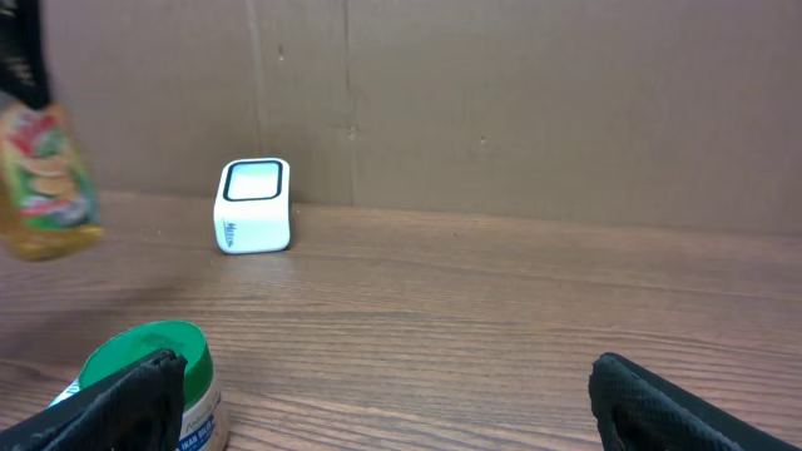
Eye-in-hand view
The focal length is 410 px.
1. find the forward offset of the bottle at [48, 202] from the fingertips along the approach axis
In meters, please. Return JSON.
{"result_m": 0.193}
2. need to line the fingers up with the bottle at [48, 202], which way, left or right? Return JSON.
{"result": "left"}
